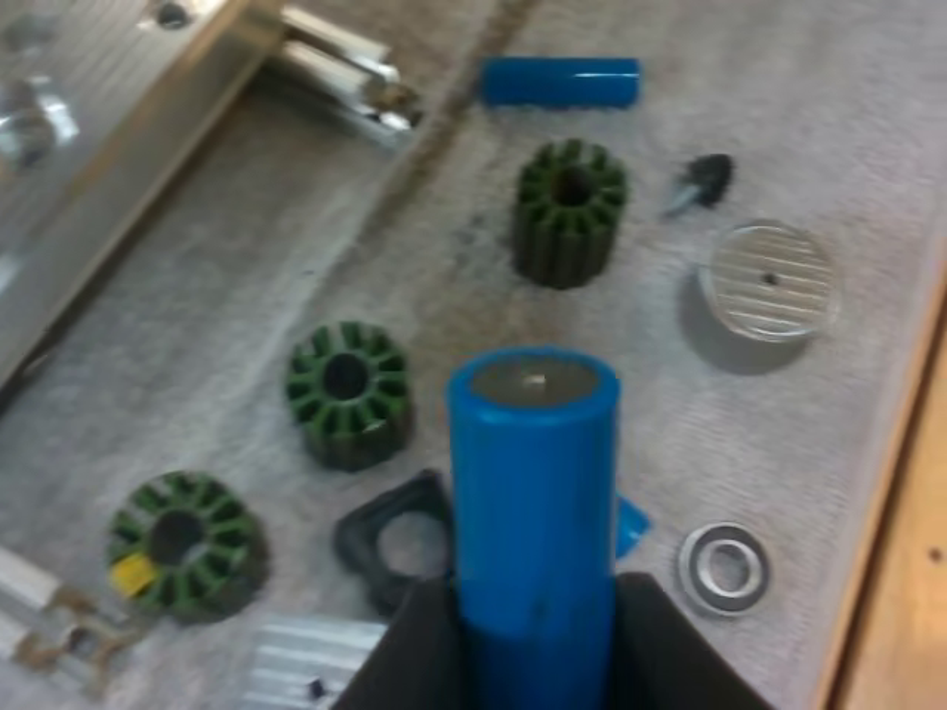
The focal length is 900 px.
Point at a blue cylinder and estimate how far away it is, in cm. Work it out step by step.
Pixel: (534, 410)
Endpoints: (456, 528), (614, 528)
Size in pixels = 614 - 456 = 158 px
Physical size ≈ 1.4 cm
Distance = focal length × physical size / size in pixels = 900 × 1.4 / 158 = 8.0 cm
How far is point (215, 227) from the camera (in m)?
0.350
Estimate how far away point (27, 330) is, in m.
0.300
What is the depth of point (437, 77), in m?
0.381
